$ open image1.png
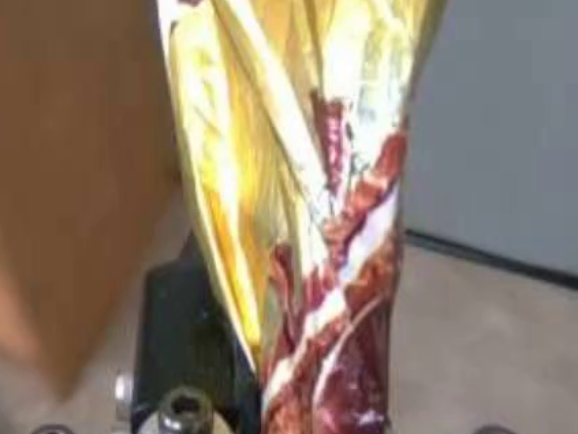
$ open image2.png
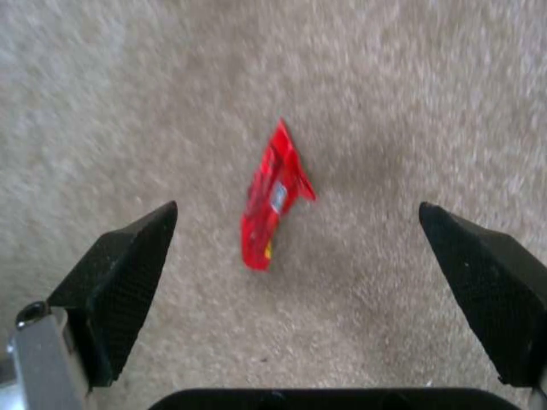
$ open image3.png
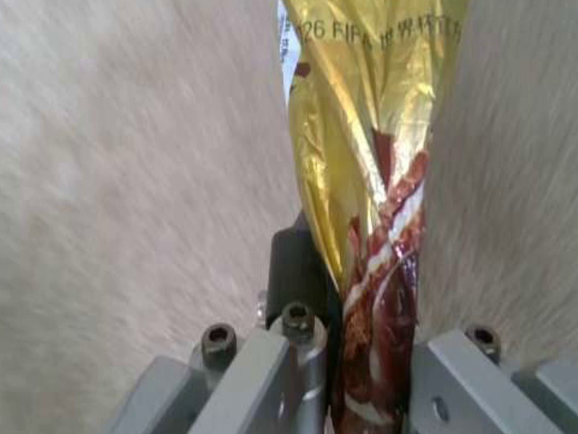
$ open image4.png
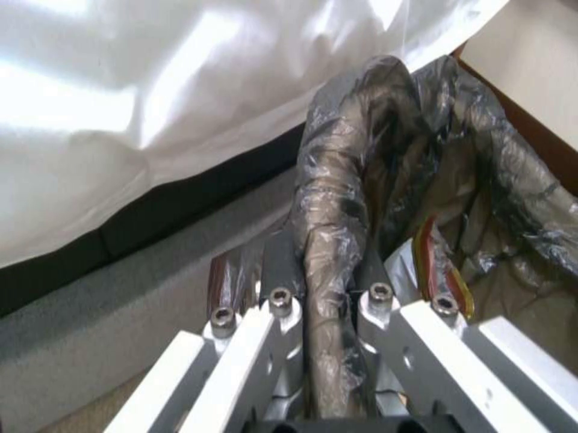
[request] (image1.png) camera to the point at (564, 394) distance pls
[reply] 76.1 cm
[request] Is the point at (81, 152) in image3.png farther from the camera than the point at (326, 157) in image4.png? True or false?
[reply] True
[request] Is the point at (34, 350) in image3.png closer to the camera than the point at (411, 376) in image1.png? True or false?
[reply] True
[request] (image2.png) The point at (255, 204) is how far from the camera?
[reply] 21.0 cm
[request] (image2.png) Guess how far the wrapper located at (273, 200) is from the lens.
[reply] 20.8 cm
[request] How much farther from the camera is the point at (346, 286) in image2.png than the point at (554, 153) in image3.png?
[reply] 4.7 cm
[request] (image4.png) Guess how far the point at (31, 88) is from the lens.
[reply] 16.8 cm
